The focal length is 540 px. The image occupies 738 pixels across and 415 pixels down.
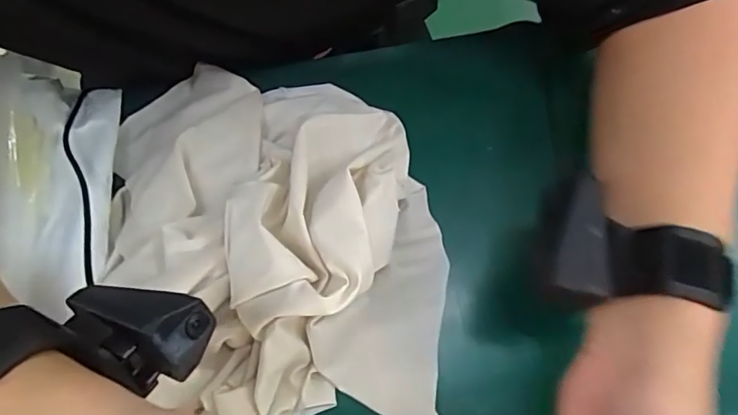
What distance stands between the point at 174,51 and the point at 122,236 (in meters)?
0.12

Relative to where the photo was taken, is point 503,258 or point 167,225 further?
point 503,258

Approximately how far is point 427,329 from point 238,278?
120mm

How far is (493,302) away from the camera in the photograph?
0.35 meters

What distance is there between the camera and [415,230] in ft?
1.15

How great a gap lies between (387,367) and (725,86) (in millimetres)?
241

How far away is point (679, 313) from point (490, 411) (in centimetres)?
13.4

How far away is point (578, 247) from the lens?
25.5 cm

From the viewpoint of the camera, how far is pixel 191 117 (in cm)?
35.5

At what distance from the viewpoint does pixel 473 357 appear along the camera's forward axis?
347 mm

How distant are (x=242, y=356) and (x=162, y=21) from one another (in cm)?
18.9

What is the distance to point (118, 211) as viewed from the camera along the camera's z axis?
344 millimetres

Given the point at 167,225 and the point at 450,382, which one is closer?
the point at 167,225

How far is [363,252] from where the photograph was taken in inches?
11.32

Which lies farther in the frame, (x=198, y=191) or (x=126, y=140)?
(x=126, y=140)

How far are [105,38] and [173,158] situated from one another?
0.08 metres

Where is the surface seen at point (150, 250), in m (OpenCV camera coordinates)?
(-0.127, 0.025, 0.315)

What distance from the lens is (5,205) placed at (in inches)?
12.47

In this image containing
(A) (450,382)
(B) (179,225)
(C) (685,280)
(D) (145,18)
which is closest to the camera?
(C) (685,280)

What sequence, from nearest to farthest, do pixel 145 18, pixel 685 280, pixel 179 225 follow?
pixel 685 280, pixel 145 18, pixel 179 225

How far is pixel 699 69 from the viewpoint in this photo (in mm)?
290

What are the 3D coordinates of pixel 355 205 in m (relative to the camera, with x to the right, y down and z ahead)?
(-0.007, -0.002, 0.295)

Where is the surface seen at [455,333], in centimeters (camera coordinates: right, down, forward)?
(5.7, 8.2, 35.6)
